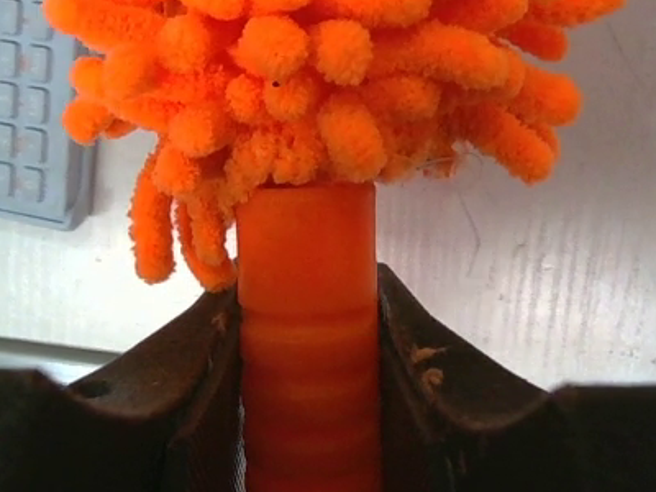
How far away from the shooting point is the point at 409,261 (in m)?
0.21

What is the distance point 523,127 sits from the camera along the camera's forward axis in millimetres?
108

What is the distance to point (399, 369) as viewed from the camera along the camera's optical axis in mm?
98

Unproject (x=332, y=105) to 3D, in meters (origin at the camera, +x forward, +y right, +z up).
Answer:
(0.097, 0.001, 0.021)

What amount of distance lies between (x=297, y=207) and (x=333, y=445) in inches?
1.59

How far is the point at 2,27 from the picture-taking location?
7.68 inches

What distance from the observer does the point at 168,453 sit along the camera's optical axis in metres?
0.07

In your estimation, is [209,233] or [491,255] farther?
[491,255]

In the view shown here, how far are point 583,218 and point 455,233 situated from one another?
39mm

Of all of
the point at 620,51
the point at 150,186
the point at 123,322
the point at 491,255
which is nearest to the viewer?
the point at 150,186

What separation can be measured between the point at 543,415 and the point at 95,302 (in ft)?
0.71

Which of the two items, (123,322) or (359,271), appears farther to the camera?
(123,322)

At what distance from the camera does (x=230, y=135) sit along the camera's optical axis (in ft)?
0.33

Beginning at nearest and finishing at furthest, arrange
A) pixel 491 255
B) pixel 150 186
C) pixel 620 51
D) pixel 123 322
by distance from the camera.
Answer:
pixel 150 186
pixel 620 51
pixel 491 255
pixel 123 322

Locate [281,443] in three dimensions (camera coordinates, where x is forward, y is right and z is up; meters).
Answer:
(0.112, -0.008, -0.033)

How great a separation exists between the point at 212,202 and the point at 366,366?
38mm

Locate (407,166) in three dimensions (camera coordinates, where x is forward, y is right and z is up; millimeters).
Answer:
(104, 13, 13)

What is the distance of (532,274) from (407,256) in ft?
0.13

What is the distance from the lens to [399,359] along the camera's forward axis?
99mm

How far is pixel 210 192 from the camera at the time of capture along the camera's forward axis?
0.353 ft

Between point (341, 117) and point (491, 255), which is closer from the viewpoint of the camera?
point (341, 117)

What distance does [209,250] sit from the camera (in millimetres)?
112

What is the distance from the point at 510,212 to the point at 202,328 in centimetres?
12.5
